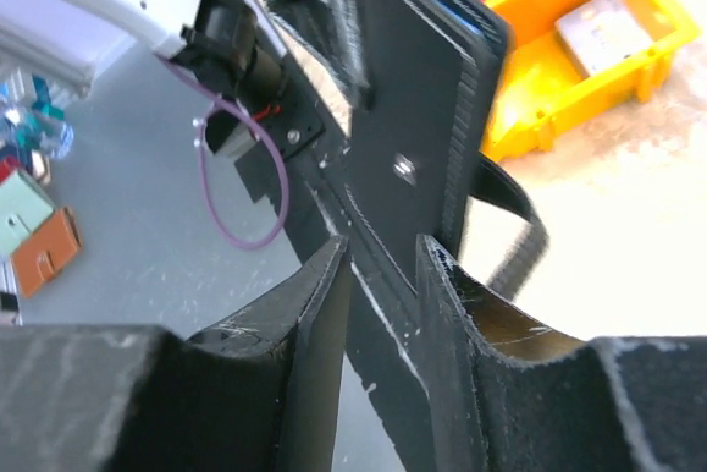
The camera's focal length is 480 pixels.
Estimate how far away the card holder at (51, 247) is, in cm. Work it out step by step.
True size ≈ 11.2 cm
Opposite edges: (17, 281), (76, 224)
Size in pixels = √((76 − 17)² + (281 − 224)²) = 82 px
Depth = focal length × true size ÷ size in pixels = 480 × 11.2 ÷ 82 = 65.6 cm
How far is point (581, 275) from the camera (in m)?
0.390
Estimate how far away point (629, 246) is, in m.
0.382
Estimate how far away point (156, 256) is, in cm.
57.1
